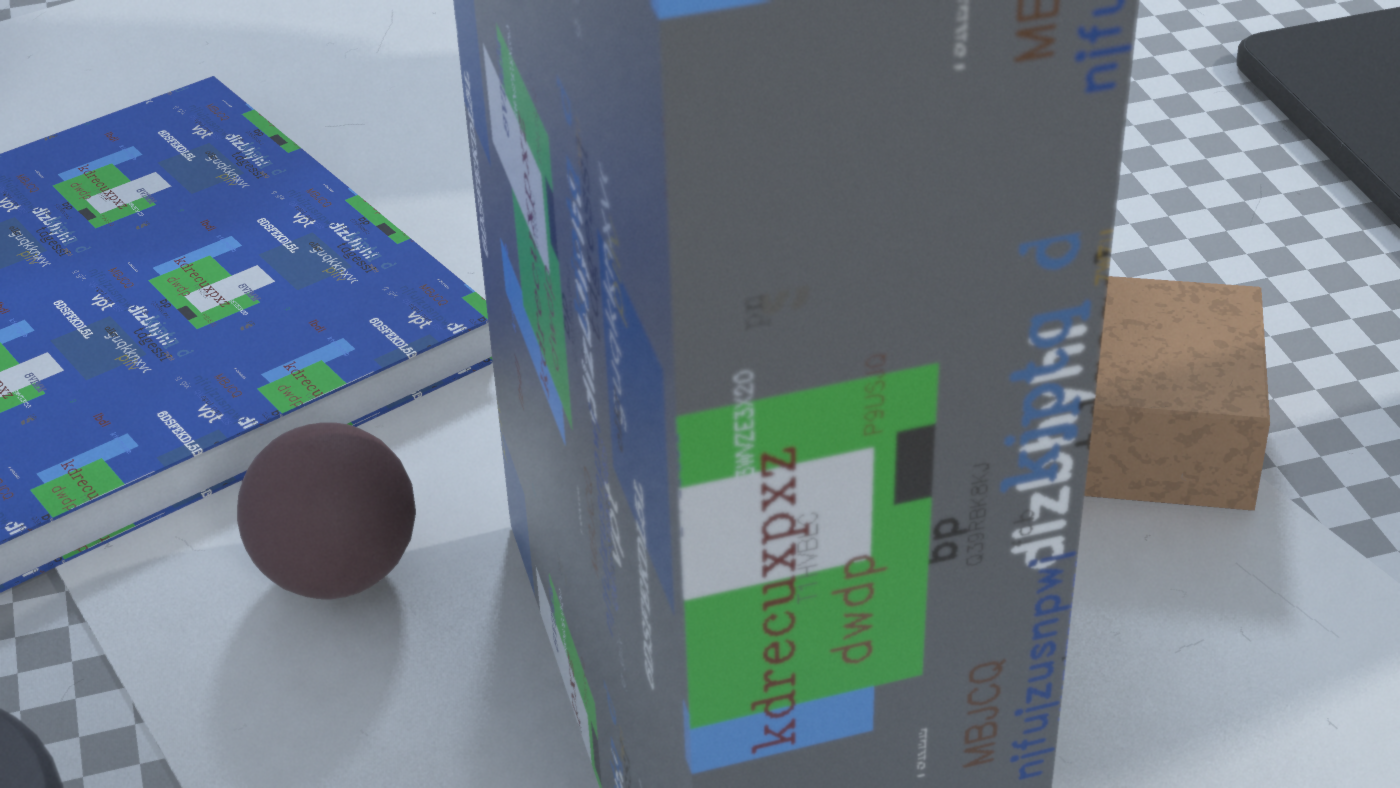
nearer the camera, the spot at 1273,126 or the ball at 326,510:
the ball at 326,510
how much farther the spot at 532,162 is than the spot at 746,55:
4.3 in
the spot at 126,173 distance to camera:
24.1 in
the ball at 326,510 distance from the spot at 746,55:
9.3 in
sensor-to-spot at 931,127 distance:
10.7 in
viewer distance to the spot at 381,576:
19.1 in
